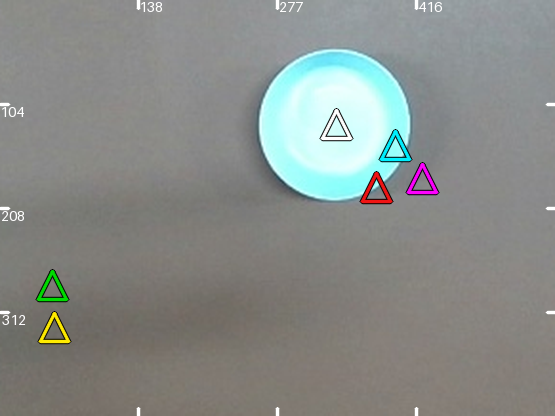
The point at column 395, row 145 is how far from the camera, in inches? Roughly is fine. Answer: 24 inches, roughly.
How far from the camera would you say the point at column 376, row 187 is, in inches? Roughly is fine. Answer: I'd say 25 inches.
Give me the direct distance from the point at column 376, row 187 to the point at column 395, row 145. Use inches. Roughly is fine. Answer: It comes to 2 inches.
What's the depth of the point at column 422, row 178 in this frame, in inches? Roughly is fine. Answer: Close to 25 inches.
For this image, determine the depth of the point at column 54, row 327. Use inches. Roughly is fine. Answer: Looks like 26 inches.
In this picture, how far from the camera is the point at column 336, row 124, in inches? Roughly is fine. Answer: 24 inches or so.
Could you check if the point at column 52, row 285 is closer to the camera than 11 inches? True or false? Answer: false
